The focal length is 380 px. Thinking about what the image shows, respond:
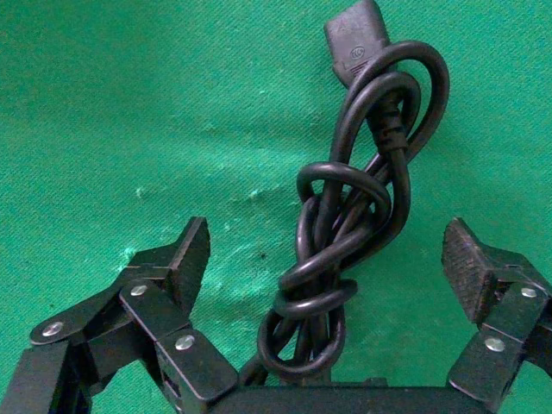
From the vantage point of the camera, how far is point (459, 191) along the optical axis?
6.62 inches

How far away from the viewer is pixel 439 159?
16.7 centimetres

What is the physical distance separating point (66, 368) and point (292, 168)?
0.115m

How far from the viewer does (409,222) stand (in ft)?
0.566

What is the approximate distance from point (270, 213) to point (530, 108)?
0.415 ft

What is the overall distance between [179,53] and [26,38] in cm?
6.8

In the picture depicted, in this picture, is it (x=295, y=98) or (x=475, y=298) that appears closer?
(x=475, y=298)

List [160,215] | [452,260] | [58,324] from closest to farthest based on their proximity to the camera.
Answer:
[58,324] < [452,260] < [160,215]

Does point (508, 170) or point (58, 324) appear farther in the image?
point (508, 170)

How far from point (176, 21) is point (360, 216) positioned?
4.57 inches

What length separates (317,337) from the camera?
152 mm

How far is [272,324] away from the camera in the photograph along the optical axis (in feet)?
0.543

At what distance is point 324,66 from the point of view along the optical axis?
165 mm

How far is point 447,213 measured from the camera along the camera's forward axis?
0.559 feet

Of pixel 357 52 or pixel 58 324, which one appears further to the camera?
pixel 357 52

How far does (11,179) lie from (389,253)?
7.18 inches

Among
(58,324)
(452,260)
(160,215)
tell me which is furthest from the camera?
(160,215)

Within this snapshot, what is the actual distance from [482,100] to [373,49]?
0.198 ft

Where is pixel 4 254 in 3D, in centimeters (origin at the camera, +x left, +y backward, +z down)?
(13.3, -19.3, 2.4)

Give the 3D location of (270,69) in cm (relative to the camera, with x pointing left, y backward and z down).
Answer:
(0.2, -16.7, -6.1)

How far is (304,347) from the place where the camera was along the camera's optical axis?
158mm

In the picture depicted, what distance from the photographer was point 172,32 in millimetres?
168

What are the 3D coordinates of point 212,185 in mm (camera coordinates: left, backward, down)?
(29, -177, -10)
